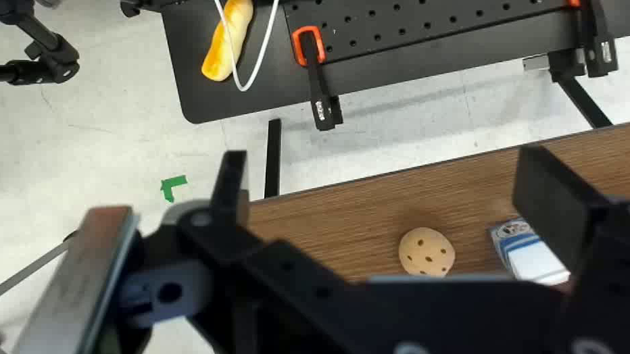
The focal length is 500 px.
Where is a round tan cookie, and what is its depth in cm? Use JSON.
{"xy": [428, 253], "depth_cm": 53.1}
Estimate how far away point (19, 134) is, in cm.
143.4
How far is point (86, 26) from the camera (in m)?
1.40
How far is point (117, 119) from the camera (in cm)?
139.0
